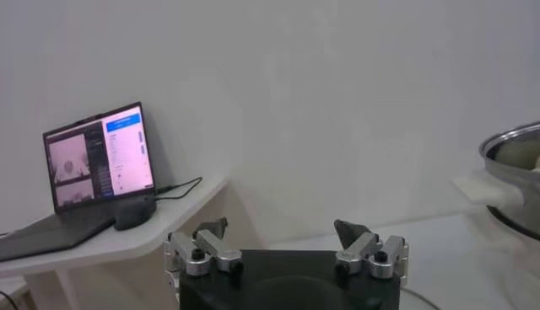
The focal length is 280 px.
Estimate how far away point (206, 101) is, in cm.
70.1
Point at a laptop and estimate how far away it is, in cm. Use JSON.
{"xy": [96, 148], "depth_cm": 76.7}
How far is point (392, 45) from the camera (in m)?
0.580
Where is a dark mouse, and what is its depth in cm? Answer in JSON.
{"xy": [133, 213], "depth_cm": 50.7}
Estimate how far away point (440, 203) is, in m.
0.614
